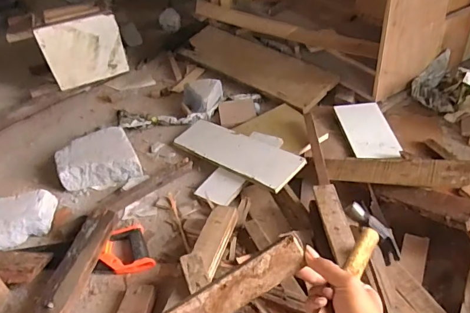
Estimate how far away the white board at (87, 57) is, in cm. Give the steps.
Endpoints: (45, 61), (121, 40)
Physical size ≈ 27.3 cm
Size in pixels = √((121 − 45)² + (61 − 40)²) = 79 px
Focal length ≈ 420 px
Depth = focal length × physical size ÷ size in pixels = 420 × 27.3 ÷ 79 = 145.1 cm
